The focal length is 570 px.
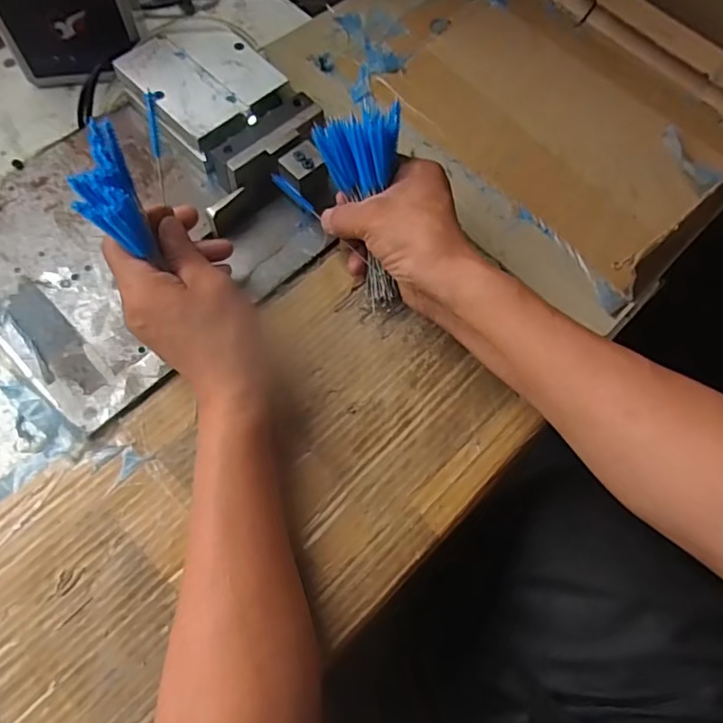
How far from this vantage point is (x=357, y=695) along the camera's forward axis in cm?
40.4

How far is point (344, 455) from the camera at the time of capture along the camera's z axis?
15.55 inches

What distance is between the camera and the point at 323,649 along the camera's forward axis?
0.349m

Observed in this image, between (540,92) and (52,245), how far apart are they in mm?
450

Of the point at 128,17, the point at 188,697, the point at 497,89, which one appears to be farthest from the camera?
the point at 497,89

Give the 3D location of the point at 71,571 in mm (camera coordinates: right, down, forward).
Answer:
(-184, 133, 359)

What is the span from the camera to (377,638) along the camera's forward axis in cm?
42.5

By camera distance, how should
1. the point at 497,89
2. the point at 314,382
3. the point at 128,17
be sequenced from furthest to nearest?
the point at 497,89
the point at 128,17
the point at 314,382

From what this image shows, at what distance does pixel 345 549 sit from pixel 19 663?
20.5 centimetres

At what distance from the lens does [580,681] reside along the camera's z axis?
1.375 ft

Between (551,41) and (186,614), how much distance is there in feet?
1.988

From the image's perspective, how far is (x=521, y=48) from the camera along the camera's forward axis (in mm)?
561

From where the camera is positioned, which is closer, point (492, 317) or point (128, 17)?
point (492, 317)

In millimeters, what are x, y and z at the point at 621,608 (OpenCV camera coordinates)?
(198, 188, 431)

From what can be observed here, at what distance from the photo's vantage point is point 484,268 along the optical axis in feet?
1.144

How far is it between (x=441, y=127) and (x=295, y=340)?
0.248 m

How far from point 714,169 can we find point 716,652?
404 millimetres

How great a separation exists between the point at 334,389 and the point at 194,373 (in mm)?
107

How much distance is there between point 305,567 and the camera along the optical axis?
367 mm

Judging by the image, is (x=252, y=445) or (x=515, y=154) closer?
(x=252, y=445)

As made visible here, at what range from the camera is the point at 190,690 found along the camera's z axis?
0.923 ft

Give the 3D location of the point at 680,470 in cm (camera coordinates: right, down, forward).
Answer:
(17.0, 5.8, 30.2)

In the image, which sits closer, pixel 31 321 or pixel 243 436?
pixel 243 436
